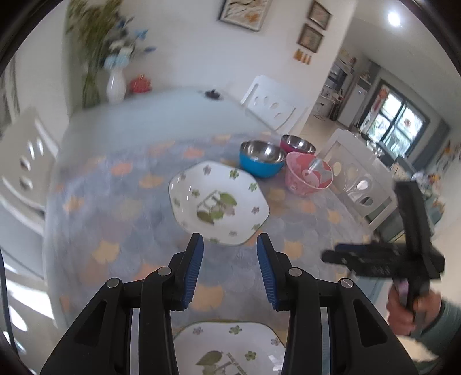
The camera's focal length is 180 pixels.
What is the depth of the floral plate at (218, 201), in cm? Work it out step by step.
Actual size ≈ 19.3 cm
Edge pixels: (169, 183), (264, 221)
Size in the image = √((264 − 169)² + (221 − 183)²) = 102 px
Distance from the camera = focal length × actual size / size in the image = 180 × 19.3 / 102 = 34.1 cm
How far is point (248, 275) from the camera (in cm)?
27.8
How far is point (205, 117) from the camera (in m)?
0.620
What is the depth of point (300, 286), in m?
0.065
